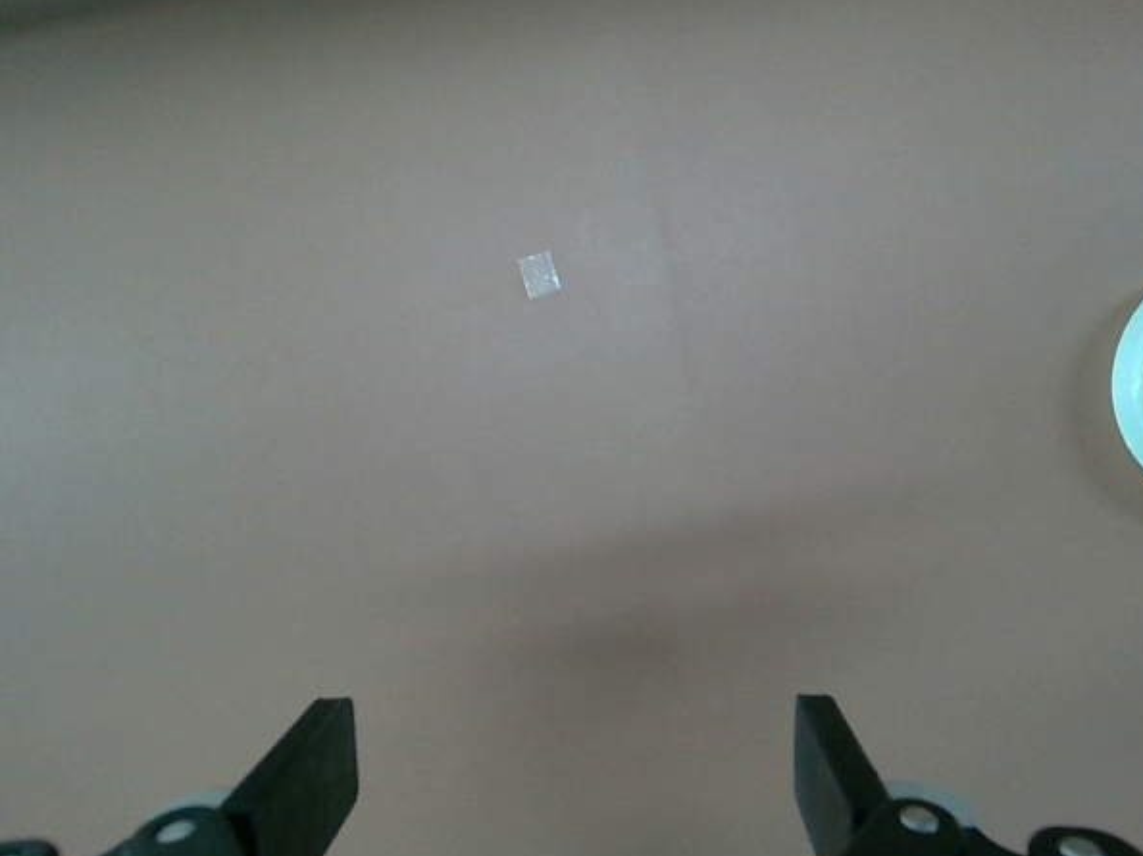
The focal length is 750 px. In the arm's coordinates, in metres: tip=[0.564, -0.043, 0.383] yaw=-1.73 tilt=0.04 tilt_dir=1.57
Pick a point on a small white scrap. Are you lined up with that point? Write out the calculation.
Small white scrap: pixel (535, 268)
Spot straight below the gripper: (631, 465)
Error right in the image ~ -0.067 m
Error up in the image ~ 0.145 m
Image right, in the arm's axes = (cos(yaw), sin(yaw)) = (cos(-1.73), sin(-1.73)) = (-0.159, -0.987)
Image up, in the arm's axes = (-sin(yaw), cos(yaw)) = (0.987, -0.159)
Move = error right * image right + error up * image up = -0.067 * (-0.159, -0.987) + 0.145 * (0.987, -0.159) = (0.154, 0.043) m
Target = tip + move = (0.564, -0.043) + (0.154, 0.043) = (0.718, 0.000) m
Length of the move = sqrt(0.154**2 + 0.043**2) = 0.160 m
Lined up (within 0.02 m)? 0.160 >= 0.02, so no
